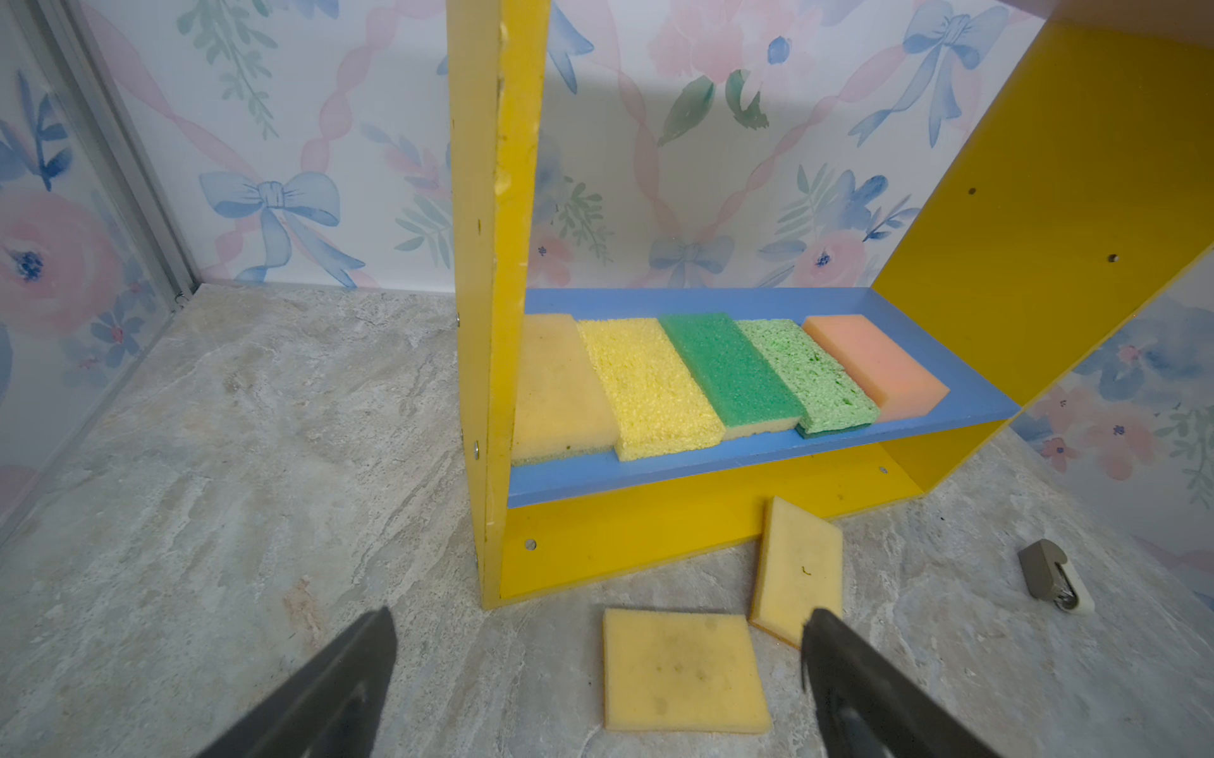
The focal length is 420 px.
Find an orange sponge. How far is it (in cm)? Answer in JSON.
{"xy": [891, 377], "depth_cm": 34.1}
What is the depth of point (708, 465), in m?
0.286
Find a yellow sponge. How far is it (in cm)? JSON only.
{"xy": [668, 419], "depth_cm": 27.9}
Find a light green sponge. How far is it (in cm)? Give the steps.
Position in the image: (836, 403)
Edges: (752, 321), (847, 428)
Size in pixels = √((847 - 752)² + (428 - 321)²) = 143 px
Actual size ≈ 11.4 cm
Depth = focal length × actual size / size in pixels = 420 × 11.4 / 143 = 33.5 cm
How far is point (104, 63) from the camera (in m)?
0.411
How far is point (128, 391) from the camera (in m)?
0.401
